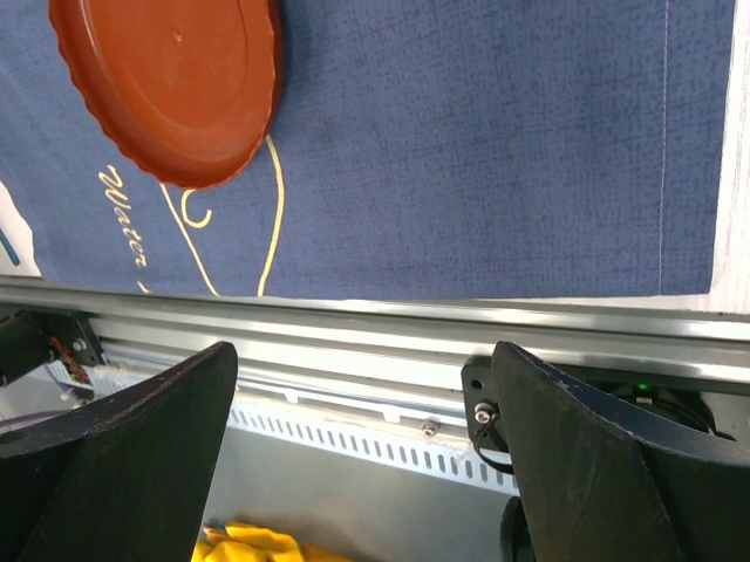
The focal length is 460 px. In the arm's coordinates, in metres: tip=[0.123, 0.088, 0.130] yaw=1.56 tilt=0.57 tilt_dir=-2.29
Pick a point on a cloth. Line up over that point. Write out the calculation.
Cloth: at (472, 149)
Going straight down, the gripper lands at: (465, 222)
Gap right in the picture ≈ 0.000 m
Gap up in the picture ≈ 0.039 m
Picture right, in the arm's axes = (cos(yaw), sin(yaw)) = (cos(1.56), sin(1.56)) = (0.011, 1.000)
Picture up, in the arm's axes = (-sin(yaw), cos(yaw)) = (-1.000, 0.011)
Move = gap right × picture right + gap up × picture up = 0.000 × (0.011, 1.000) + 0.039 × (-1.000, 0.011) = (-0.039, 0.000) m
Goal = tip + move = (0.123, 0.088) + (-0.039, 0.000) = (0.084, 0.088) m
Distance to move = √((-0.039)² + 0.000²) = 0.039 m
Lined up before the move (within 0.02 m)? 0.039 ≥ 0.02, so no
